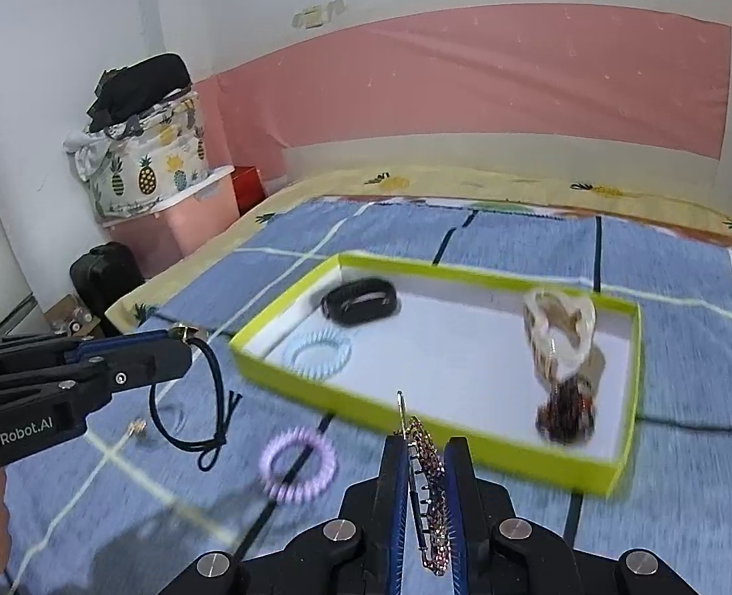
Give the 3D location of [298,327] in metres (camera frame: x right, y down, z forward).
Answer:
(-0.060, 0.026, 0.363)

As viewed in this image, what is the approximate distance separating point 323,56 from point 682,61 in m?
1.279

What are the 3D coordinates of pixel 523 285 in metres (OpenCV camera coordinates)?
(0.123, -0.011, 0.307)

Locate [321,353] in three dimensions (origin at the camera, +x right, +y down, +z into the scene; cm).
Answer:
(-3.5, 4.4, 32.1)

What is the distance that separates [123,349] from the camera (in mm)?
154

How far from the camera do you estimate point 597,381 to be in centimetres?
24.3

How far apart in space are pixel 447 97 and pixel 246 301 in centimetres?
119.5

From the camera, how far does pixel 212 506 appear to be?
0.218m

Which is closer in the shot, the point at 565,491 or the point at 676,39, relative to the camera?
the point at 565,491

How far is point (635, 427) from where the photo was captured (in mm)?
206

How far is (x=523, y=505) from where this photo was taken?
0.184 meters

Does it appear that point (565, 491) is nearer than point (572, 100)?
Yes

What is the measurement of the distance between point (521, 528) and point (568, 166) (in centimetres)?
139.8

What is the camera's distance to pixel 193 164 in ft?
4.559

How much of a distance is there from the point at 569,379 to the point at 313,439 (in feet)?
0.539

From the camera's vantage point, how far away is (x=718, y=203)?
3.073 feet

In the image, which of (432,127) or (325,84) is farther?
(325,84)

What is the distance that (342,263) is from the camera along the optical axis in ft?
1.316

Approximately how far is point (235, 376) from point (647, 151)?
1.325 metres

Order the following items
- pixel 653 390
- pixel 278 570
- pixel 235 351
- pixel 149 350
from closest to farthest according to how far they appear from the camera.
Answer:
pixel 278 570 < pixel 149 350 < pixel 653 390 < pixel 235 351

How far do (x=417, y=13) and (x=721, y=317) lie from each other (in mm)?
1363

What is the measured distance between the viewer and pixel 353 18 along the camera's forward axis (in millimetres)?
1286

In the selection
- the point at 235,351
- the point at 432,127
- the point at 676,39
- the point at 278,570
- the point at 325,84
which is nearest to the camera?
the point at 278,570
